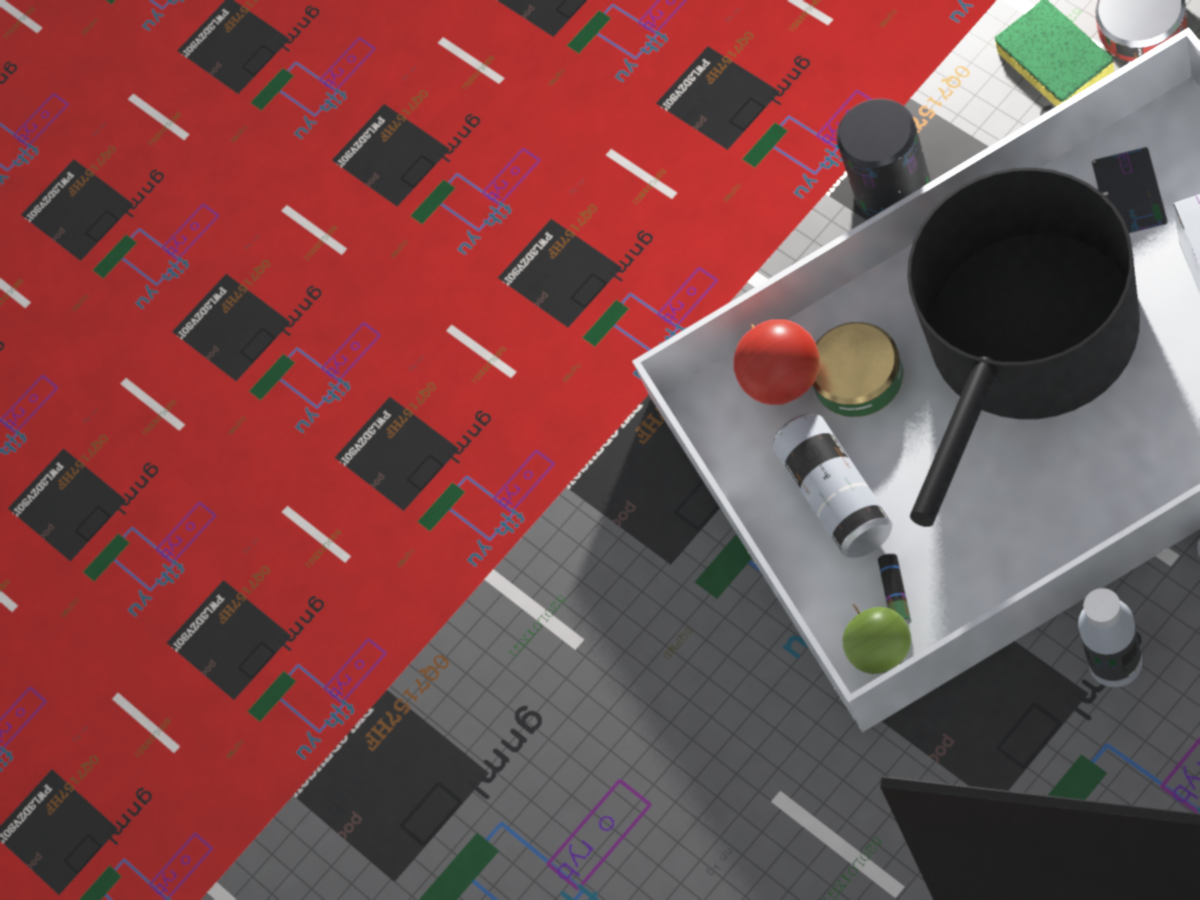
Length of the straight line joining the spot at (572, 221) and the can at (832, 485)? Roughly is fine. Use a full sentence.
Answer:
Going straight from the spot at (572, 221) to the can at (832, 485) covers 5 ft.
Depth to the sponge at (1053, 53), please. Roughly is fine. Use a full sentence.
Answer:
The camera is separated from the sponge at (1053, 53) by 9 ft.
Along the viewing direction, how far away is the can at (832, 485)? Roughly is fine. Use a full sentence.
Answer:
Along the camera's viewing axis, the can at (832, 485) is 9 ft out.
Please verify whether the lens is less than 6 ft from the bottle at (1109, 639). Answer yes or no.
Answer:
No
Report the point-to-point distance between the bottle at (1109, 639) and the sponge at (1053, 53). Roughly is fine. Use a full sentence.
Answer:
The bottle at (1109, 639) and the sponge at (1053, 53) are 2 ft apart.
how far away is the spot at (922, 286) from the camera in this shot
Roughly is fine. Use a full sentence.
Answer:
The scene depth at the spot at (922, 286) is 9 ft.
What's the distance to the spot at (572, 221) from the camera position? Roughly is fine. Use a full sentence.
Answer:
The distance between the lens and the spot at (572, 221) is 13 ft.
